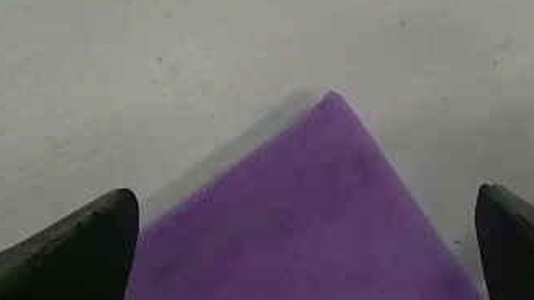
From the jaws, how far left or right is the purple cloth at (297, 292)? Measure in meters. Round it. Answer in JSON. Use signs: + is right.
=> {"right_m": -0.01}
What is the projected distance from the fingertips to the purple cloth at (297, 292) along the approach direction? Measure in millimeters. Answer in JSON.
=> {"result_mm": 36}
